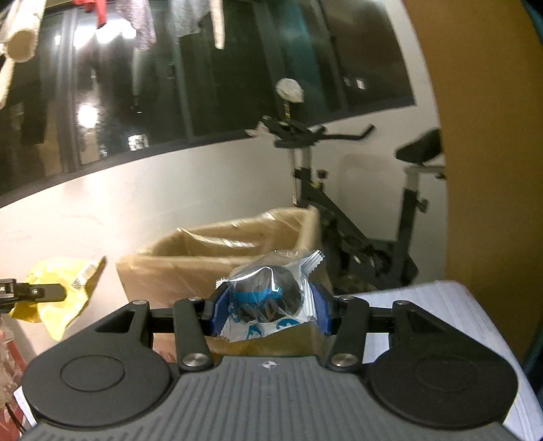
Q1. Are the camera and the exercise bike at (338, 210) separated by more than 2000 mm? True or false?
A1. False.

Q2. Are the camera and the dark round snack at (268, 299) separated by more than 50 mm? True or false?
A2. True.

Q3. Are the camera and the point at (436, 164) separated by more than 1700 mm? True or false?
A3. False.

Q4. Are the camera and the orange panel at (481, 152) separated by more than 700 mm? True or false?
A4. False.

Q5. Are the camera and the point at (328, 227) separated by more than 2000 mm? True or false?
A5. False.

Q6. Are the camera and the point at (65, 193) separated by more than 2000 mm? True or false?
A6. False.

